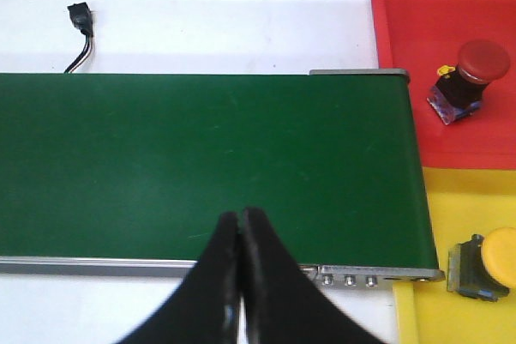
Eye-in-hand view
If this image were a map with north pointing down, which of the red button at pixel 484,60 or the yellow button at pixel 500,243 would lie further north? the yellow button
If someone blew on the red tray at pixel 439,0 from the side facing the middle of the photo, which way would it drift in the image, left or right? right
